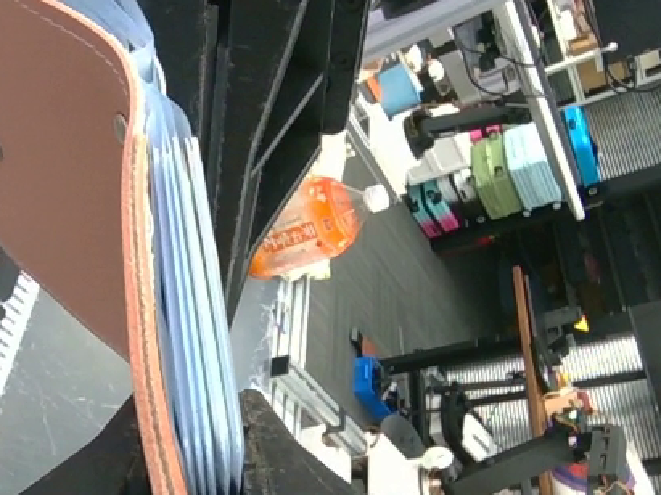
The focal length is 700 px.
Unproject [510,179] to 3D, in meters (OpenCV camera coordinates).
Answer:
(1.168, -0.443, 4.963)

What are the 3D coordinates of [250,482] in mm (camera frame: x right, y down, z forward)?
(-10, 30, 85)

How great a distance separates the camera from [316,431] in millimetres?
940

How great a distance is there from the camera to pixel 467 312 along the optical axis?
5876 mm

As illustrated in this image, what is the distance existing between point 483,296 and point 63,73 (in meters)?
6.451

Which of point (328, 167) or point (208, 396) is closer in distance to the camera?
point (208, 396)

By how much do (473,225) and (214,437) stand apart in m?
5.170

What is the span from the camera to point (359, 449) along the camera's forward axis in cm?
106.1

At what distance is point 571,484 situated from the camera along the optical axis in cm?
95.0

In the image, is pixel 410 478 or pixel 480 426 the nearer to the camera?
pixel 410 478

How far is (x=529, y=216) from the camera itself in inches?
200.96

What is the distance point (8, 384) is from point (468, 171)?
468.5cm

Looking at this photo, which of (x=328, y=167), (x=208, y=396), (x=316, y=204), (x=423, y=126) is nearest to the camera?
(x=208, y=396)

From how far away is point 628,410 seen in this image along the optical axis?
12.812 feet

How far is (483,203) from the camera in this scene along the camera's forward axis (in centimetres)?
508.2

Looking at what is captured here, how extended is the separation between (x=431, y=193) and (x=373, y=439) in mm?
4057

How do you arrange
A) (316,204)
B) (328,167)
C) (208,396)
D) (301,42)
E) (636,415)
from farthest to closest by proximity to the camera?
(636,415) > (328,167) > (316,204) > (301,42) > (208,396)

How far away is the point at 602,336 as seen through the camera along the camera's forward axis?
4.265 metres

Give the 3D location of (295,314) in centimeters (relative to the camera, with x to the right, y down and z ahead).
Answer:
(-5.4, 9.8, 102.1)

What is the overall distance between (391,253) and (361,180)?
305.3 cm

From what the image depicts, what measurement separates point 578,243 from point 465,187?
861mm

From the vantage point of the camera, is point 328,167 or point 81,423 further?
point 328,167

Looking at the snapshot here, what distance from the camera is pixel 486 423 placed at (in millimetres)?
3964
